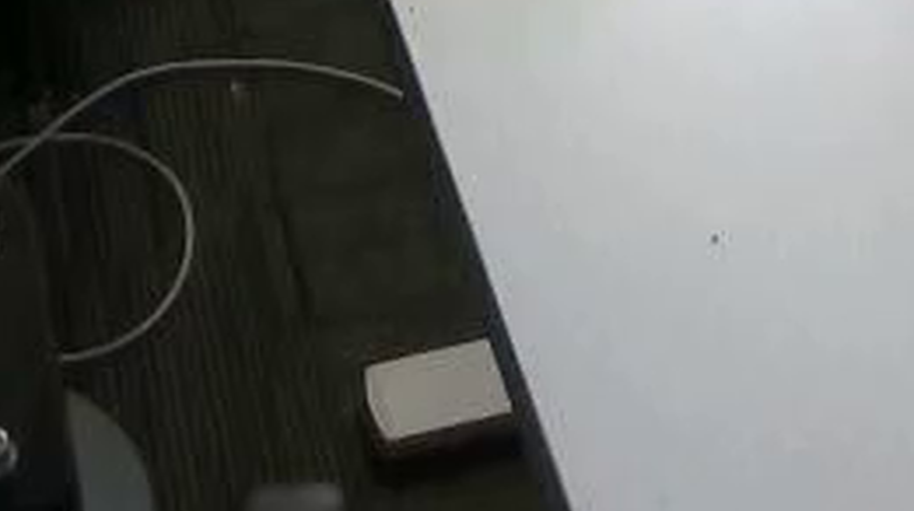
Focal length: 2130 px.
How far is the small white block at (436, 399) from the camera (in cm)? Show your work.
True size ≈ 6.7 cm
Edge pixels: (427, 352), (449, 458)
Size in pixels = √((449 − 427)² + (458 − 352)²) = 108 px
Distance from the camera = focal length × true size / size in pixels = 2130 × 6.7 / 108 = 132.1 cm
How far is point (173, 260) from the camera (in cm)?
146.3
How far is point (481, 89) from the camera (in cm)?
52.5
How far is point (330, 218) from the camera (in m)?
1.484
